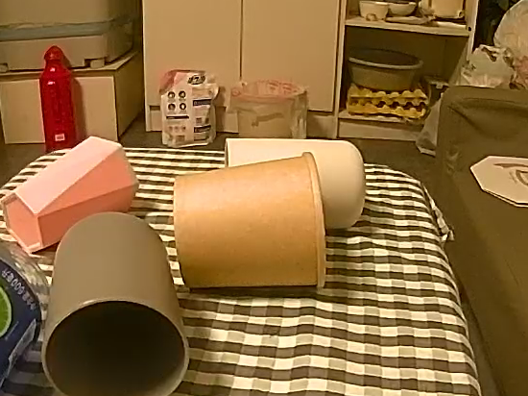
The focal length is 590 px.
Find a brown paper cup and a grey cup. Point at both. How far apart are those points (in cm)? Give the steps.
Brown paper cup: pixel (252, 223), depth ≈ 34.3 cm
Grey cup: pixel (113, 339), depth ≈ 32.6 cm
Offset in the image plane ≈ 10.2 cm
Depth offset = 34.3 - 32.6 = 1.7 cm
Straight-line distance = √(offset in the image plane² + depth offset²) = √(10.2² + 1.7²) = 10.3 cm
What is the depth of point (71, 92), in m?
1.90
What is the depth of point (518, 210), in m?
0.97
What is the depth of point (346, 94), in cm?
207.8
